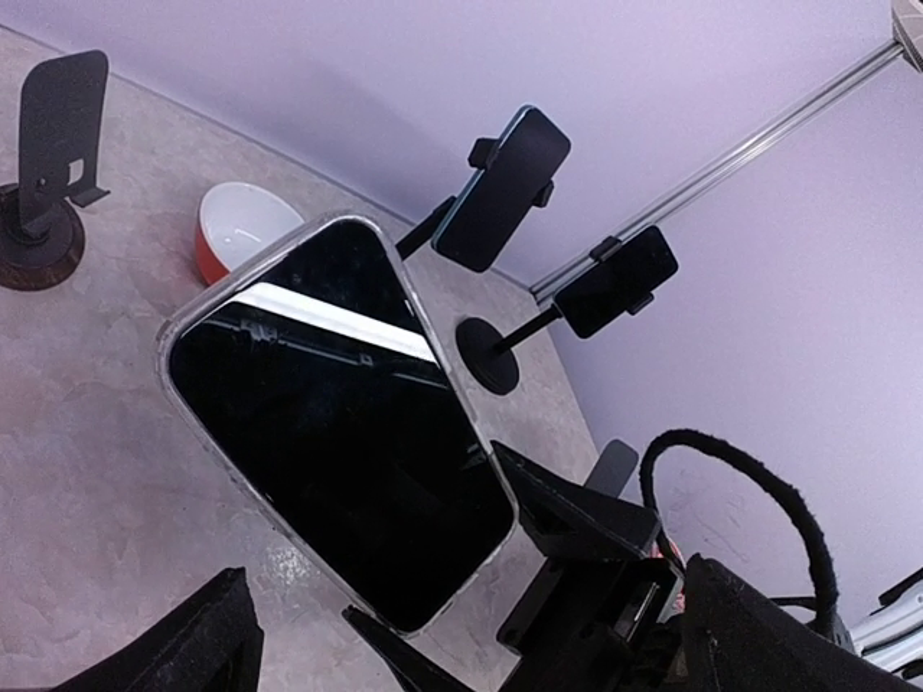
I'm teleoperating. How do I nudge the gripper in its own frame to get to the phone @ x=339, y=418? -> left: 36 mm, then up: 6 mm, then forward: 57 mm
